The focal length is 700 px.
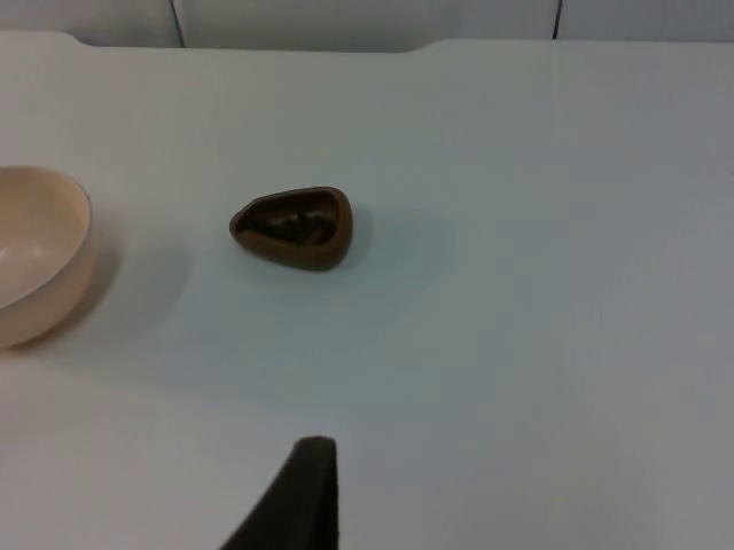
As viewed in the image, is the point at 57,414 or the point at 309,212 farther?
the point at 309,212

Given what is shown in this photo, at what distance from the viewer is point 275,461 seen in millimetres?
429

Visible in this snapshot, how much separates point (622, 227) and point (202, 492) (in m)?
0.36

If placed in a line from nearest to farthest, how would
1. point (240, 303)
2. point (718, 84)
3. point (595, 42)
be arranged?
1. point (240, 303)
2. point (718, 84)
3. point (595, 42)

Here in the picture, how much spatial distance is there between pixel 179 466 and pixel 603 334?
29.1 centimetres

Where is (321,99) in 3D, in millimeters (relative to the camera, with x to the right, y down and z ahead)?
(-42, -189, 675)

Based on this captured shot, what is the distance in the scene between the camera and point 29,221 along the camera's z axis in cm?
52.9

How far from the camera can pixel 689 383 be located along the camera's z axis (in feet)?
1.48

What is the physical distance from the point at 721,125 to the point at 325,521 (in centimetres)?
63.8

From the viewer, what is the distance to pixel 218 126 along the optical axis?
2.145 feet

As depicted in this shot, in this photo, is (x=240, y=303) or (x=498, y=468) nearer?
(x=498, y=468)

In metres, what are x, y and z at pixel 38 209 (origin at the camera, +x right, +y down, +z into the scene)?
(-0.243, -0.064, 0.524)

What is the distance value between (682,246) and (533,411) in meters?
0.19

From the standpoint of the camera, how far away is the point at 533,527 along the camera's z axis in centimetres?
39.5

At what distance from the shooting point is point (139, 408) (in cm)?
45.9

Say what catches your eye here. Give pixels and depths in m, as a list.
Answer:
- brown cup (293,227): 0.549 m
- cream bowl (37,259): 0.540 m

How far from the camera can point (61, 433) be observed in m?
0.45

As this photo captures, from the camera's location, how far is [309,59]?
0.72 metres
